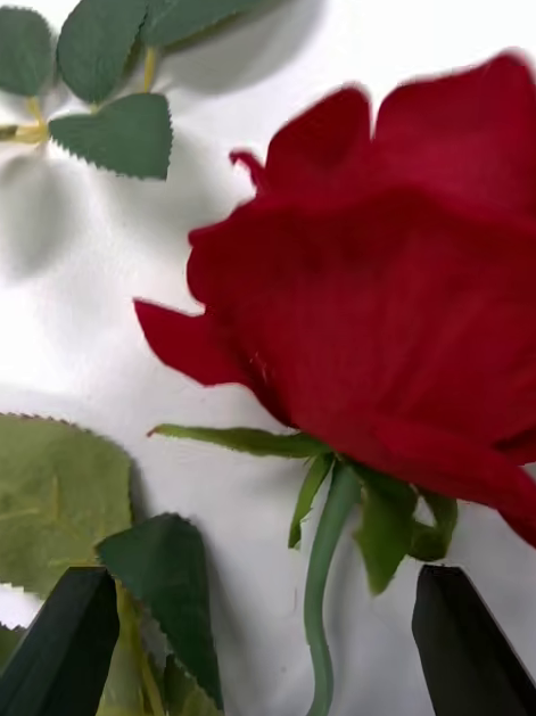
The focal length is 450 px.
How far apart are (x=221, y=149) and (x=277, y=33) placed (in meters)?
0.047

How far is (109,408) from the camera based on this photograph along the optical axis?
13.0cm

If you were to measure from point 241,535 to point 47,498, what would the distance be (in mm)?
53

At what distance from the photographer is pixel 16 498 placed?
0.118m

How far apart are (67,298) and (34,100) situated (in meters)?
0.070

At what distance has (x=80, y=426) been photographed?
0.130 metres

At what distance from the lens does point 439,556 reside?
0.116 meters

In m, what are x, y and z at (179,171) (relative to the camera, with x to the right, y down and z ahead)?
(-0.028, -0.060, 0.143)

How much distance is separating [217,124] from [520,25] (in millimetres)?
103

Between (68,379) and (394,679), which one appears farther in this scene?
(68,379)

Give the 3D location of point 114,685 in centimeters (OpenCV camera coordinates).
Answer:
(-3.9, 8.3, 11.1)

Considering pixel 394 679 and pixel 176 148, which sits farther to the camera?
pixel 176 148

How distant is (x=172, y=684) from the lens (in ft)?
0.372

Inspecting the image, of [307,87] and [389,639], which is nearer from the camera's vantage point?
[389,639]

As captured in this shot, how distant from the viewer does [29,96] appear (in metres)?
0.144

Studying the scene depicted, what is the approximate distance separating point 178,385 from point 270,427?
0.096ft

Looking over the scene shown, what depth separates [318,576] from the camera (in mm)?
117

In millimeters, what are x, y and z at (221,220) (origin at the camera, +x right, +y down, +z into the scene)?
(-14, -42, 137)

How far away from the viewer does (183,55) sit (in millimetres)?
150

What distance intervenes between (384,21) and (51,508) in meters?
0.183

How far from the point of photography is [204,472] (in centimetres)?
12.5
